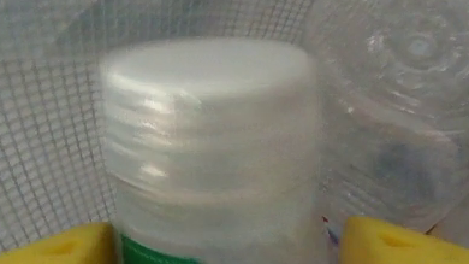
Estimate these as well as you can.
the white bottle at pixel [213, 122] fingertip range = 3.0 centimeters
